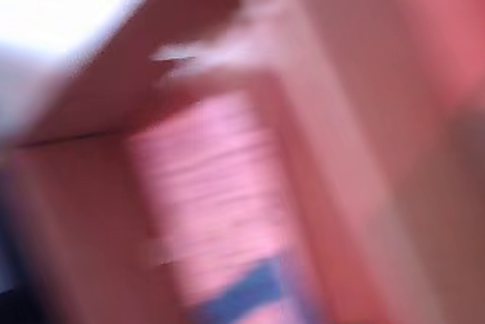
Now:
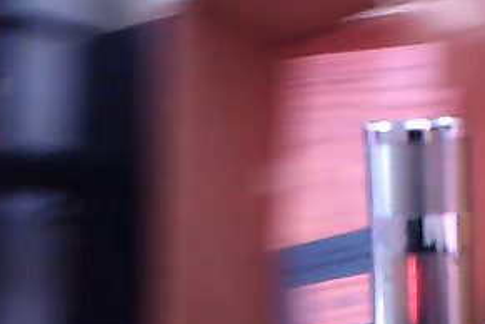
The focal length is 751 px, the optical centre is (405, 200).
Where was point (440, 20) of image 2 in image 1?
[226, 66]
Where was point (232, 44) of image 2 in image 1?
[66, 156]
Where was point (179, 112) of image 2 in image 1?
[43, 239]
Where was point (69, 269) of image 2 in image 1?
out of view
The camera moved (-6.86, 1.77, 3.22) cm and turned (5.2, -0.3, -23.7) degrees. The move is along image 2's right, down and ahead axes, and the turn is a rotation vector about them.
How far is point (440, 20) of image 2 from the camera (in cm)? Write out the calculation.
In image 1: (226, 66)
Lens distortion: small
Without the rotation = (226, 66) rotated by (-5.2, 0.3, 23.7) degrees = (287, 75)
Disparity in x = 287 - 440 = -153 px
Pixels from centre = 287 - 405 = -118 px
Depth = (focal length · move right - pixels from centre · move ahead) / disparity = (751 · (-6.86) - (-118) · 3.22) / (-153) = (-5151.86 - (-379.96)) / (-153) = -4771.9 / (-153) = 31.2 cm
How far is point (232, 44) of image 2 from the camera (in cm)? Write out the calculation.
In image 1: (66, 156)
Lens distortion: small
Without the rotation = (66, 156) rotated by (-5.2, 0.3, 23.7) degrees = (106, 92)
Disparity in x = 106 - 232 = -126 px
Pixels from centre = 106 - 405 = -299 px
Depth = (focal length · move right - pixels from centre · move ahead) / disparity = (751 · (-6.86) - (-299) · 3.22) / (-126) = (-5151.86 - (-962.78)) / (-126) = -4189.08 / (-126) = 33.2 cm
